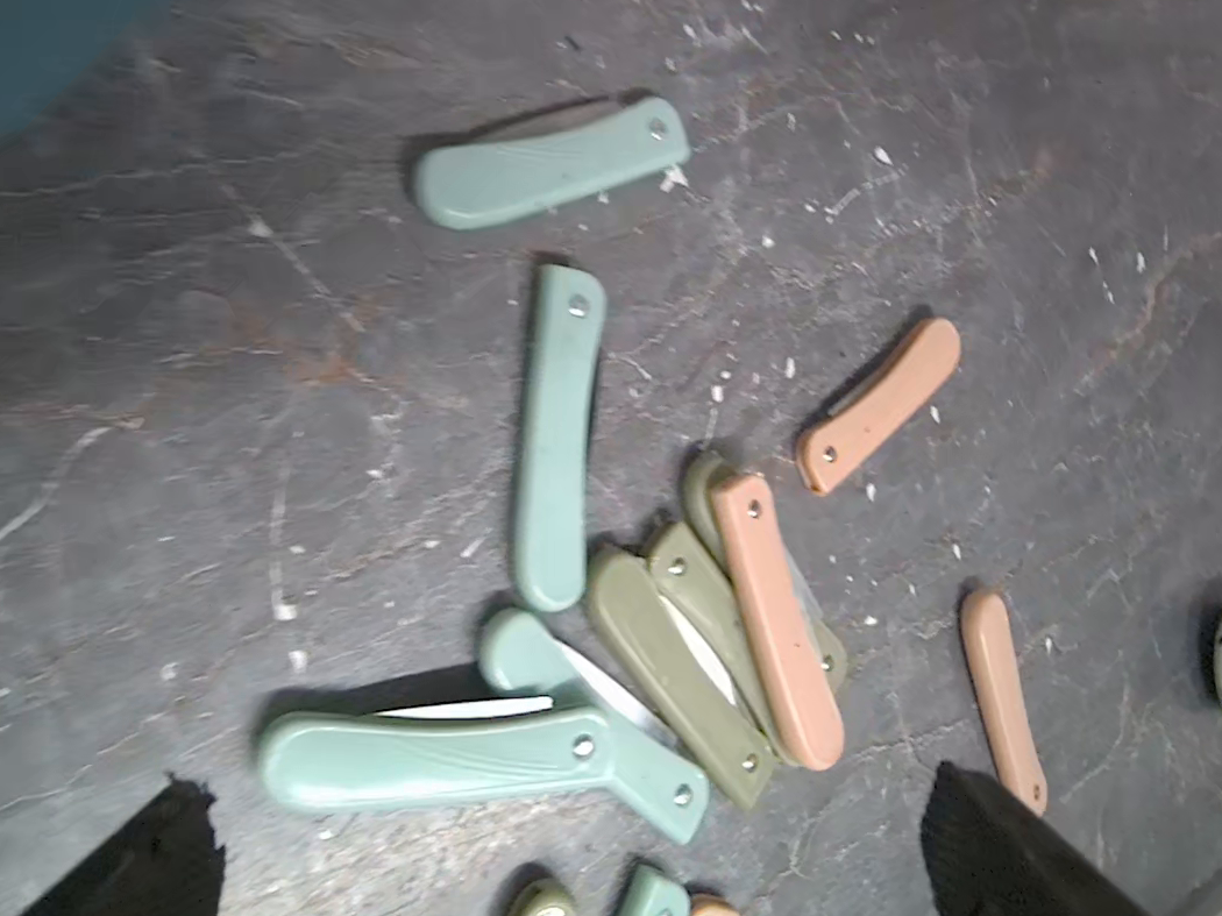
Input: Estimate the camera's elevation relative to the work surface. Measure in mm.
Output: ~217 millimetres.
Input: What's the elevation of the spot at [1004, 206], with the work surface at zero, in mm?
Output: ~0 millimetres.
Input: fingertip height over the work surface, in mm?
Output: ~131 millimetres.
